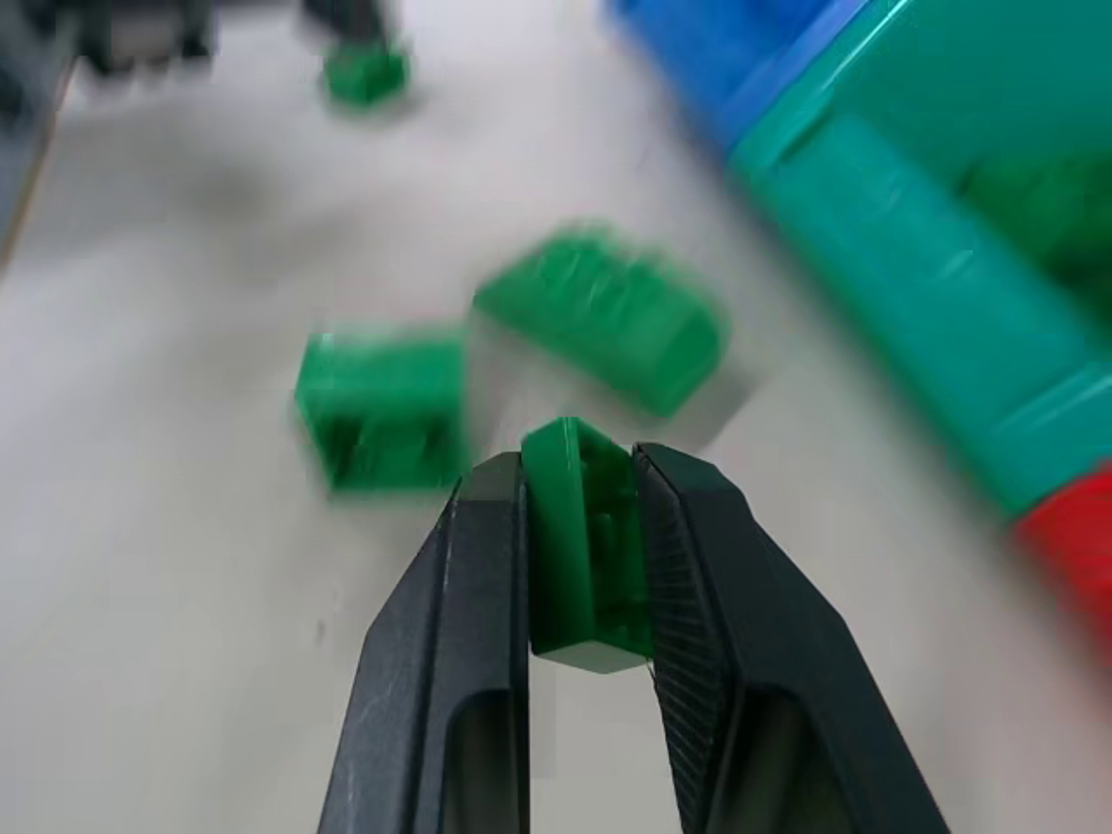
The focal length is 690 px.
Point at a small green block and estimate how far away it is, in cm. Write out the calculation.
Position in the image: (608, 304)
Edges: (526, 257), (712, 368)
Size in pixels = √((712 - 526)² + (368 - 257)²) = 217 px
Real size ≈ 5.6 cm
Distance from the camera = focal length × real size / size in pixels = 690 × 5.6 / 217 = 17.8 cm
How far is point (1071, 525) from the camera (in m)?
0.116
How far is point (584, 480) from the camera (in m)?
0.091
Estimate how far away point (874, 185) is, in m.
0.151
